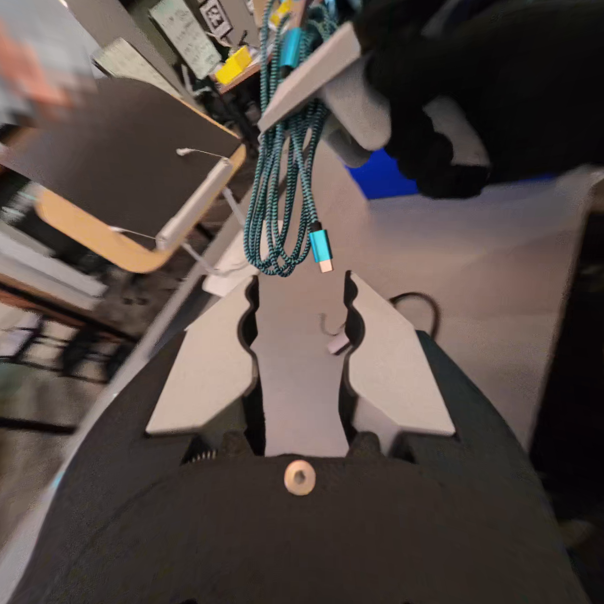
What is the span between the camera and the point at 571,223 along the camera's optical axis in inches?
11.12

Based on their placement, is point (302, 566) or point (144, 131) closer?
point (302, 566)

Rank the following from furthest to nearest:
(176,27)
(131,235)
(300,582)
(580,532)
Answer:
(176,27), (131,235), (580,532), (300,582)

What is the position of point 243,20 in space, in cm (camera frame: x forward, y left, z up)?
(285.3, 65.3, 316.5)

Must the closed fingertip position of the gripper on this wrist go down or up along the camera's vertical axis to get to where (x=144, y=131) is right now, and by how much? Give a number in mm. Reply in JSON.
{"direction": "up", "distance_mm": 314}

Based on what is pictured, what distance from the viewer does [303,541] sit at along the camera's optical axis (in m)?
0.04

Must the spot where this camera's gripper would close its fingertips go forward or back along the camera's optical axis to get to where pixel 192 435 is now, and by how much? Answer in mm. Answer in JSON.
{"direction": "back", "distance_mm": 91}

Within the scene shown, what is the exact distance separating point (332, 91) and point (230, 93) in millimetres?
2957

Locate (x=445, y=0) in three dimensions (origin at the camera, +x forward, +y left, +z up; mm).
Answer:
(136, -77, 162)

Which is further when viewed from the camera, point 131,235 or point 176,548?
point 131,235

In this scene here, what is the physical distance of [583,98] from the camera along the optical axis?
137mm

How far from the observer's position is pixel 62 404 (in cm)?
240.9

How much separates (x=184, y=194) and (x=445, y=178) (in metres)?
0.45

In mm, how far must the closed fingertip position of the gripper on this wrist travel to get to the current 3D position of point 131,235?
432

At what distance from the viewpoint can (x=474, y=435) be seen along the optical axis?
0.06 meters

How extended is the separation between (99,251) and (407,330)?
0.53 metres

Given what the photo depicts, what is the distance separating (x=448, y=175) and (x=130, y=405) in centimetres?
21.9

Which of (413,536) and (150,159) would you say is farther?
(150,159)

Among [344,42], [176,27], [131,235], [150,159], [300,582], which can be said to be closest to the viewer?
[300,582]

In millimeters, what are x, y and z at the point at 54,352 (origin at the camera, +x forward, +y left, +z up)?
(3247, 3166, -651)

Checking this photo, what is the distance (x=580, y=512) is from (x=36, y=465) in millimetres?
3270

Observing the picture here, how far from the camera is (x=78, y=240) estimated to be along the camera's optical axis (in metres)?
0.43

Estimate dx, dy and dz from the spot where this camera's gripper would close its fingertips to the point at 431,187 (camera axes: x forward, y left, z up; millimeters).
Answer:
(36, -96, 69)

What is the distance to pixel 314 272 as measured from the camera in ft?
1.51

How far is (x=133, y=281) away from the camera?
8.678 feet

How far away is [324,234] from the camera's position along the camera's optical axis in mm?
145

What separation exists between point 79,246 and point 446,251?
123.65 inches
